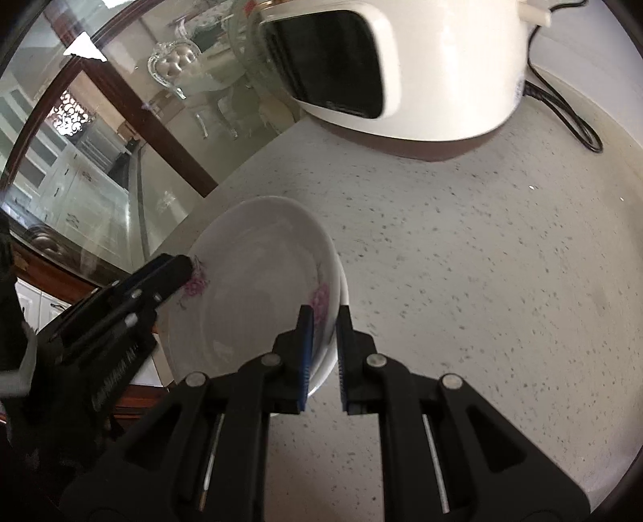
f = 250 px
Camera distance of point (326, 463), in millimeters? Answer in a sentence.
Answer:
Point (326, 463) appears at a camera distance of 119 mm.
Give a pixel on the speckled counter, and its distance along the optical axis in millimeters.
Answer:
(461, 260), 152 mm
